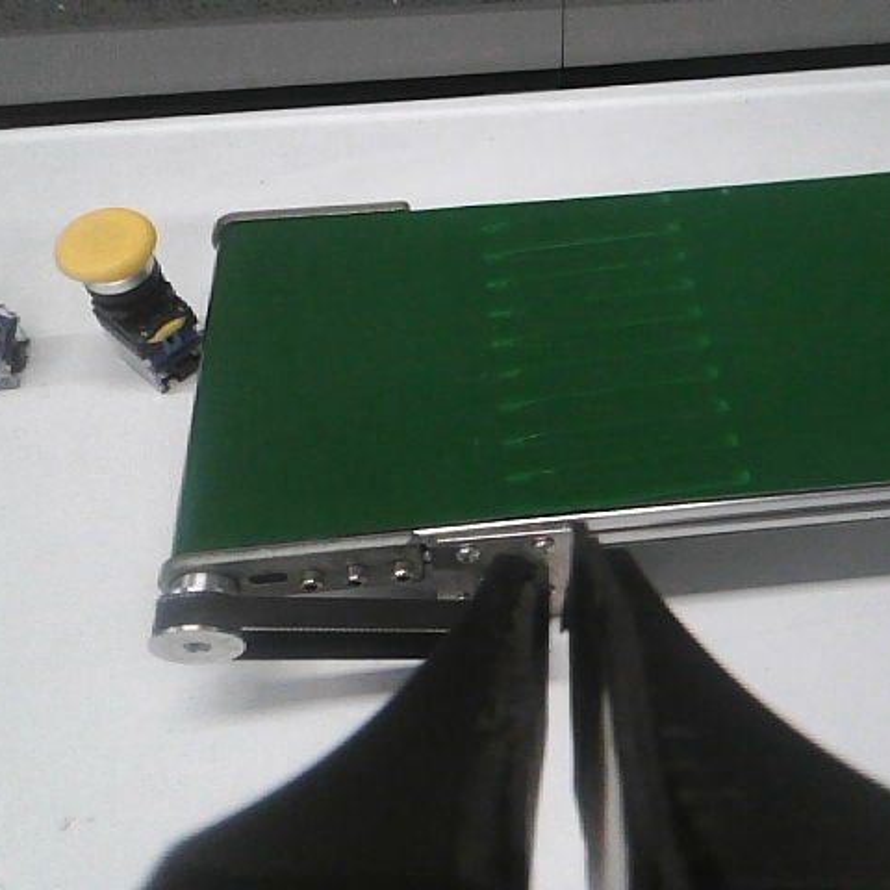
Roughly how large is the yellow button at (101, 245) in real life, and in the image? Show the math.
Actual size ≈ 3.7 cm
Edge pixels: (56, 245), (154, 245)
Size in pixels = 154 - 56 = 98 px
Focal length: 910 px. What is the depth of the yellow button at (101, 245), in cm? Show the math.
Depth = focal length * actual size / size in pixels = 910 * 3.7 / 98 = 34.4 cm
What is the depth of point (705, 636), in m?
0.343
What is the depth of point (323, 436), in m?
0.315
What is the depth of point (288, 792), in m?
0.066
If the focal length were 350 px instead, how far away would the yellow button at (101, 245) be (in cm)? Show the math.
Depth = focal length * actual size / size in pixels = 350 * 3.7 / 98 = 13.2 cm
